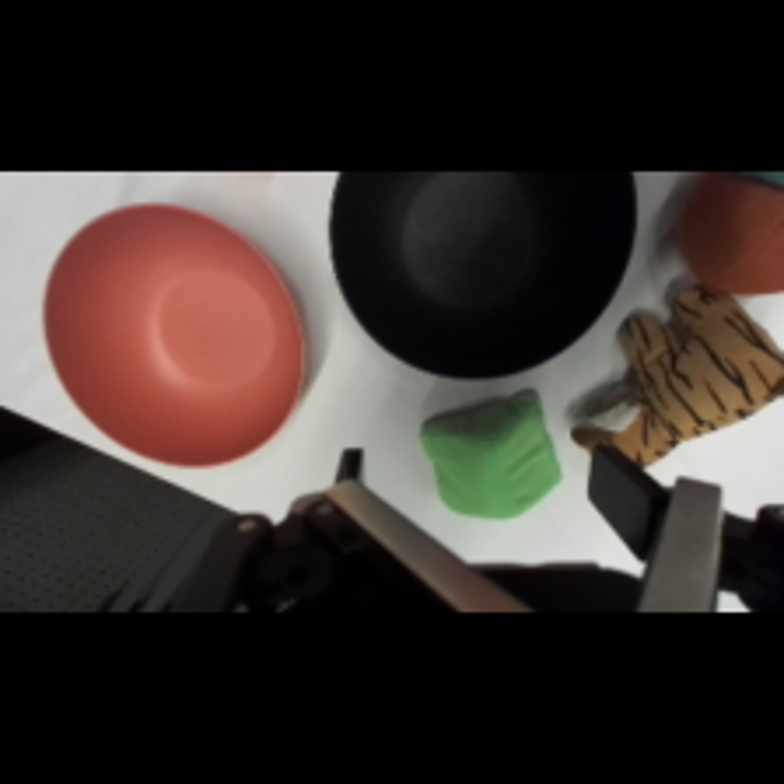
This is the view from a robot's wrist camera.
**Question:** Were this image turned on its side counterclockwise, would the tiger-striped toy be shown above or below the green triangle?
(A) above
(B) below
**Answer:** A

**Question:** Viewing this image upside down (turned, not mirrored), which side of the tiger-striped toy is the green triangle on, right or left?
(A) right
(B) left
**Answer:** A

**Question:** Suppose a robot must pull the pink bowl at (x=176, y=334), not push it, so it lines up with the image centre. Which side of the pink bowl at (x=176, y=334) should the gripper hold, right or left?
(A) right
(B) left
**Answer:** A

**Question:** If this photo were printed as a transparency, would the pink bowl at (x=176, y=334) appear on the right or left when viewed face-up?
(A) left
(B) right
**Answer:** A

